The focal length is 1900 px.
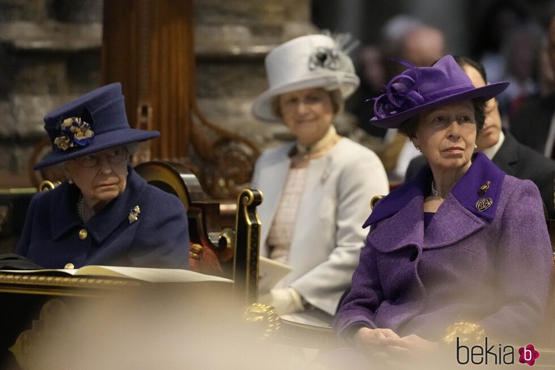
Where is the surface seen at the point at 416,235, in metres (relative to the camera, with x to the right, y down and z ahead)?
(0.42, 0.16, 5.77)

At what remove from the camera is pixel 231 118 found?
12.6m

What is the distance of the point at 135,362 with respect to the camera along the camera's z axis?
203 inches

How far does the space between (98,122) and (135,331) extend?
5.14 feet

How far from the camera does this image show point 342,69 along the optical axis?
9.34 m

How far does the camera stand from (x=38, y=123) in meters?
12.2

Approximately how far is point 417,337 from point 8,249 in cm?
386

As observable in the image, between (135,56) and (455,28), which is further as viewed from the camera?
(455,28)

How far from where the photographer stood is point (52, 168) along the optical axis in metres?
7.23

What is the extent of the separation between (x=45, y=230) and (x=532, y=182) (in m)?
2.15

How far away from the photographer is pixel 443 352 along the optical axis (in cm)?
512

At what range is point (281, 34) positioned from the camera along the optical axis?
1273 centimetres

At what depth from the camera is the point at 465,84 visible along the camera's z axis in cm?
579

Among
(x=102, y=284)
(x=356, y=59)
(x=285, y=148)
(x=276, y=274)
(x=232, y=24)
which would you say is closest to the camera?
(x=102, y=284)

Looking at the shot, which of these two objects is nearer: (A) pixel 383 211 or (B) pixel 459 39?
(A) pixel 383 211

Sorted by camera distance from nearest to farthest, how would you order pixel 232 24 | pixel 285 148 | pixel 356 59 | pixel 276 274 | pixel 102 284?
pixel 102 284
pixel 276 274
pixel 285 148
pixel 232 24
pixel 356 59

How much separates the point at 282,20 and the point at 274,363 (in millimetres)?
7746

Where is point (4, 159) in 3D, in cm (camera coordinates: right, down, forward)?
(-177, -16, 1227)

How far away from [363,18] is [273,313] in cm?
1673

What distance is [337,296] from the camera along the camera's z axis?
331 inches

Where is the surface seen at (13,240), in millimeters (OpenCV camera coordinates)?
(-1257, 264, 9023)

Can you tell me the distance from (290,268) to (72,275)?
7.68ft

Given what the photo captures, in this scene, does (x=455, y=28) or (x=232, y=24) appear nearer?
(x=232, y=24)
